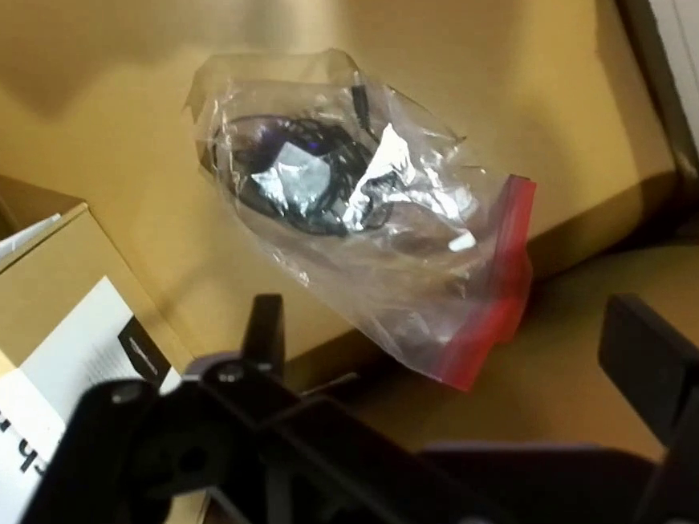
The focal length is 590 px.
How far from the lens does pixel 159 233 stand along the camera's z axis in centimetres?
49.0

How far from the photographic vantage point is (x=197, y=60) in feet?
1.55

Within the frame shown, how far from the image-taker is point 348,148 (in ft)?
1.38

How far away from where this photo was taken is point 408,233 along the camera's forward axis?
0.42 m

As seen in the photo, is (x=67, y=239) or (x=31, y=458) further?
(x=67, y=239)

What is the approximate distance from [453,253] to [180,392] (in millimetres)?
323

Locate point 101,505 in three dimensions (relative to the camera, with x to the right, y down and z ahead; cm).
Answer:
(-3.5, 3.4, 8.2)

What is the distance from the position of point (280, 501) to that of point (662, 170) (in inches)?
21.25

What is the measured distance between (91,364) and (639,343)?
13.88 inches

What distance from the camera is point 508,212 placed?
1.545ft

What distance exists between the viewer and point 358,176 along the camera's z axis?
416mm

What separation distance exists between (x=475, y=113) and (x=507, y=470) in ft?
1.46

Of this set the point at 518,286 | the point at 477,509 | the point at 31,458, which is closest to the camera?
the point at 477,509

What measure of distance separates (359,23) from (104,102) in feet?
0.71

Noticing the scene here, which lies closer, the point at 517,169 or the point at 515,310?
the point at 515,310

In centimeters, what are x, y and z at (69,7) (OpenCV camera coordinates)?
(-22.1, -20.0, 45.9)

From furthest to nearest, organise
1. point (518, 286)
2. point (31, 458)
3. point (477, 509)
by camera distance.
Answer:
point (518, 286), point (31, 458), point (477, 509)

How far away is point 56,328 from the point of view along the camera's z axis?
380mm

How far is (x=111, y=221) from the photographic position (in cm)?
48.5

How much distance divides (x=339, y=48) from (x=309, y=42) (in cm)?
2.5

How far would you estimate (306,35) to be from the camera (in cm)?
47.7

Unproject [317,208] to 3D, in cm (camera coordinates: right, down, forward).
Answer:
(-2.3, -3.7, 40.9)
